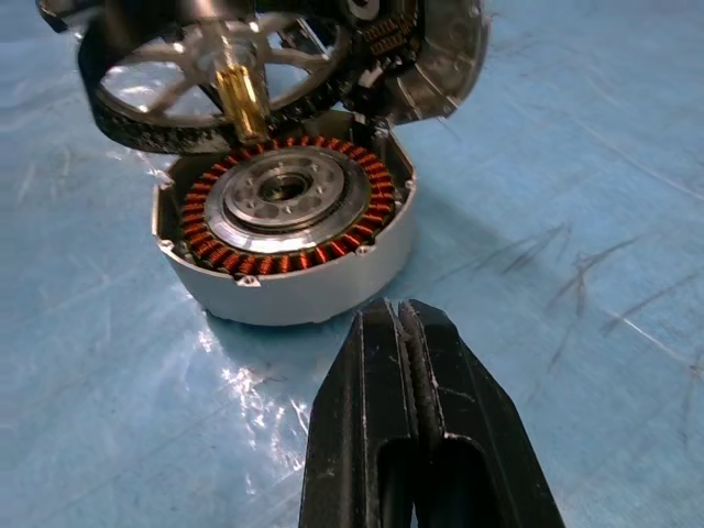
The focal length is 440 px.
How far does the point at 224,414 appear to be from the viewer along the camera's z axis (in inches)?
5.23

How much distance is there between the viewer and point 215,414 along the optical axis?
0.437 ft

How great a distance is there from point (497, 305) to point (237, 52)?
0.117 m

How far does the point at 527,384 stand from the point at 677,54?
0.227m

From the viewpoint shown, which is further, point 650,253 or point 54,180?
point 54,180

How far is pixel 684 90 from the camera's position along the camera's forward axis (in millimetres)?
215

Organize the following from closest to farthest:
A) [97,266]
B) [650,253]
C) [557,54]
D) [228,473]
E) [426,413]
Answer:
[426,413] → [228,473] → [650,253] → [97,266] → [557,54]

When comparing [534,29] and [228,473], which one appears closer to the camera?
[228,473]

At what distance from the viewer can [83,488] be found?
0.402 feet

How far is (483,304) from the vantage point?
0.149 m

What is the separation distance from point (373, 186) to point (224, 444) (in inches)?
3.68

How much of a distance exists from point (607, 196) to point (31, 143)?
306 millimetres

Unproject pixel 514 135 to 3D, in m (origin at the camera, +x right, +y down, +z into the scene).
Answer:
(0.083, -0.064, 0.211)

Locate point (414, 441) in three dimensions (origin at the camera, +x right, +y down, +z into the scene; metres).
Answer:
(0.010, 0.024, 0.060)

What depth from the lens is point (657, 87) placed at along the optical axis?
221 millimetres

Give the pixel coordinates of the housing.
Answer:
[288,253]

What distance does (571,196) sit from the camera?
17.9 cm

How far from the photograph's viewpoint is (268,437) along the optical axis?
0.416 ft
